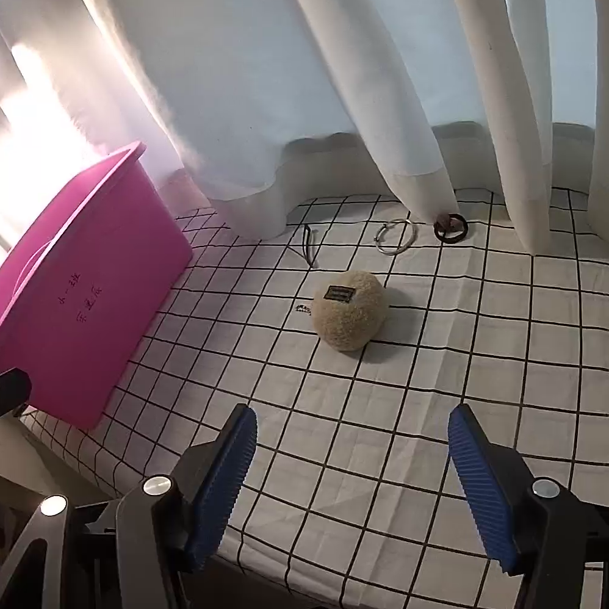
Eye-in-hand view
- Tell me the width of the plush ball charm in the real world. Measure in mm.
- roughly 65 mm
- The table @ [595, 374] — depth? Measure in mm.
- roughly 254 mm
